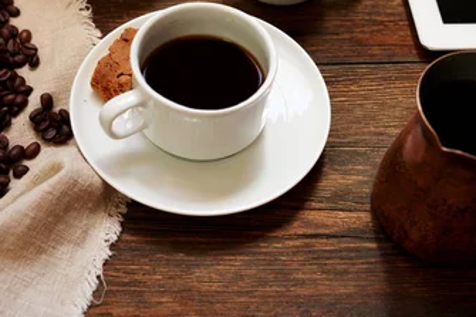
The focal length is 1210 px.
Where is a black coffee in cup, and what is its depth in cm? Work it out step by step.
Position in the image: (203, 73)
Edge pixels: (142, 67), (263, 78)
Apparent size = sqrt((263 - 142)^2 + (78 - 67)^2) = 121 px
True size: about 7.0 cm
Depth = focal length * true size / apparent size = 1210 * 7.0 / 121 = 70.0 cm
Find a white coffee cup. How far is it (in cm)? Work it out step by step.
Position in the image: (184, 118)
Edge pixels: (148, 137), (253, 17)
Apparent size = sqrt((253 - 148)^2 + (137 - 17)^2) = 159 px
True size: about 9.1 cm
Depth = focal length * true size / apparent size = 1210 * 9.1 / 159 = 69.3 cm
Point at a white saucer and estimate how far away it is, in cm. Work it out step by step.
Position in the image: (215, 176)
Edge pixels: (84, 157), (328, 131)
Apparent size = sqrt((328 - 84)^2 + (157 - 131)^2) = 245 px
True size: about 14.3 cm
Depth = focal length * true size / apparent size = 1210 * 14.3 / 245 = 70.6 cm
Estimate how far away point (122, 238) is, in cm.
69.7
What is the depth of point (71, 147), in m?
0.731
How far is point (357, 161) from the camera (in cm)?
72.9
